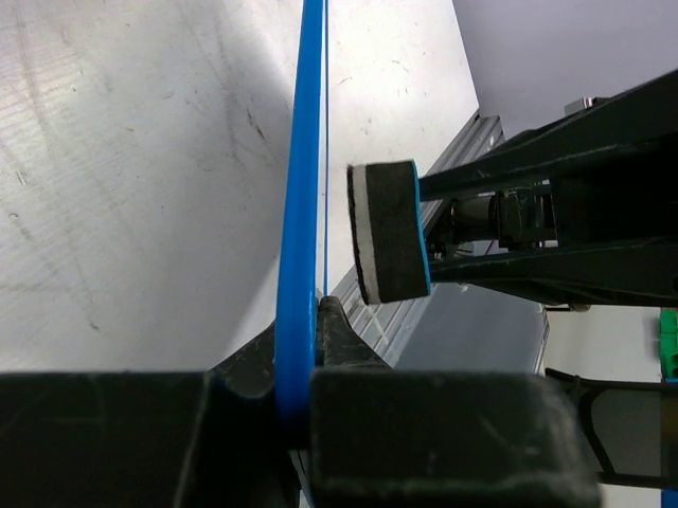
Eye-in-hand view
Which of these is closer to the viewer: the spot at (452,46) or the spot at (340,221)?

the spot at (340,221)

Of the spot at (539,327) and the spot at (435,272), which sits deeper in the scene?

That's the spot at (539,327).

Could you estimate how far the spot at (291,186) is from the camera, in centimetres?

Close to 7.7 cm.

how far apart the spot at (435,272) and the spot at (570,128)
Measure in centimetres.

Approximately 5.7 cm.

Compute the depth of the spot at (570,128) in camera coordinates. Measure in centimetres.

Its depth is about 11.8 cm.

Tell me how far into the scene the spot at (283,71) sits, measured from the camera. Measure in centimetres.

Maybe 35.2 cm.

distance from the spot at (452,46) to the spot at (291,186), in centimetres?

It comes to 66.3 cm.

